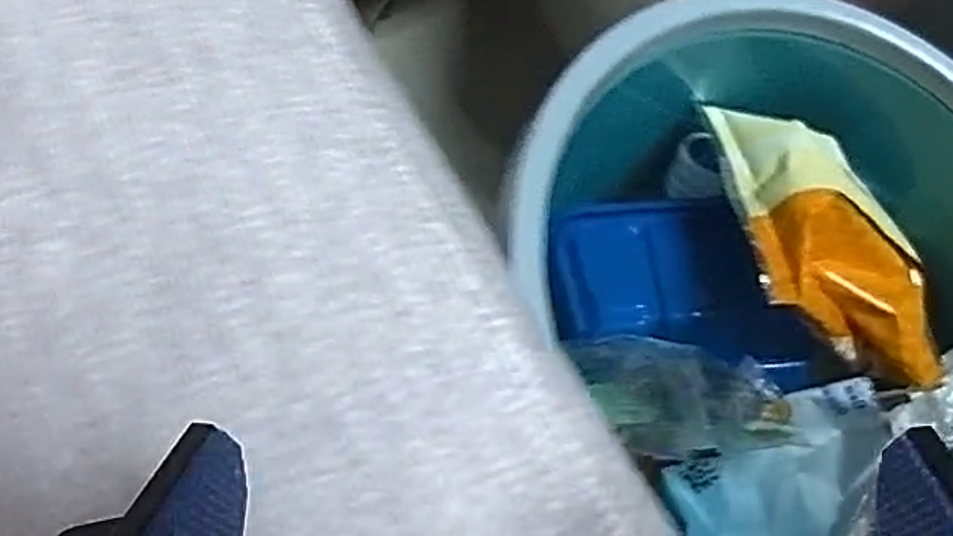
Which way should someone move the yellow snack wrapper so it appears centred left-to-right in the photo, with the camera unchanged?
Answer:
Left.
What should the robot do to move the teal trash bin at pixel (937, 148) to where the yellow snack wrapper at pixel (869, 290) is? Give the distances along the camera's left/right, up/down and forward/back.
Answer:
3.5 cm left, 5.6 cm down, 1.3 cm back.
